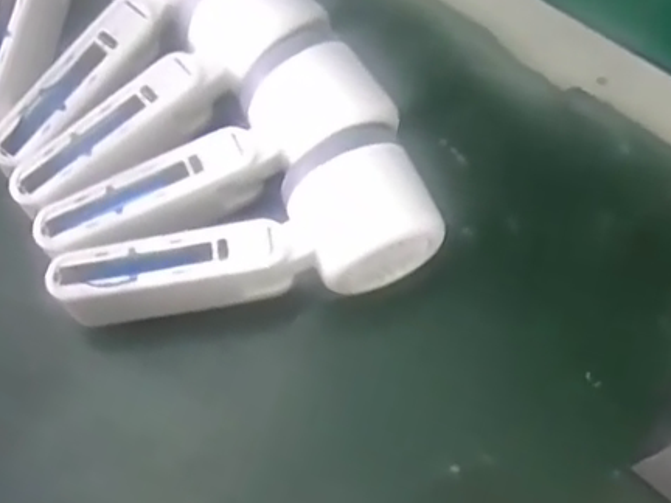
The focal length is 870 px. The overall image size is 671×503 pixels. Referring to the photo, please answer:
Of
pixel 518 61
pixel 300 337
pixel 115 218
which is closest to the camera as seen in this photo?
pixel 115 218

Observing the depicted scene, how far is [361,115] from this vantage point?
0.380 meters

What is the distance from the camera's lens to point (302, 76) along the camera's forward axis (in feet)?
1.246

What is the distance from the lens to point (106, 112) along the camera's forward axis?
15.41 inches

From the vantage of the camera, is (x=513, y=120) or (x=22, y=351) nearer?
(x=22, y=351)

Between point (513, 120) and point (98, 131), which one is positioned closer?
point (98, 131)

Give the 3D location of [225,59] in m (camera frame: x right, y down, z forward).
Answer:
(-0.051, -0.088, 0.402)

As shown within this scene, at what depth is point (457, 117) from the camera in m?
0.436

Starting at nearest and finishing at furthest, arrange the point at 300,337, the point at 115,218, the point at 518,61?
the point at 115,218 → the point at 300,337 → the point at 518,61

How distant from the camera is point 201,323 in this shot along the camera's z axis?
40.5 cm

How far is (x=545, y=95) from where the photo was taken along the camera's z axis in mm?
440

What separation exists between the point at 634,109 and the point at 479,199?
0.330 ft

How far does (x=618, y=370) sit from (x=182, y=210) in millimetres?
203

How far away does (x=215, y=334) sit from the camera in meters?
0.406

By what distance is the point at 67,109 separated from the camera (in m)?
0.391

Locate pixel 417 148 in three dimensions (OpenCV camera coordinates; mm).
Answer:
(39, -50, 427)

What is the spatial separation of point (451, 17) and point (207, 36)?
0.129m

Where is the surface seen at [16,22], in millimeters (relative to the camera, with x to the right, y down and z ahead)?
(-149, -107, 401)

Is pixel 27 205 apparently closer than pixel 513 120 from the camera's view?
Yes

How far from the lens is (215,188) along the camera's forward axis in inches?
15.00

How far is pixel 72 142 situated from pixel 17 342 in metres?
0.094

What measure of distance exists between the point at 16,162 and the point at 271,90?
0.118 m

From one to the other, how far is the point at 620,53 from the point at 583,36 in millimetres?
20
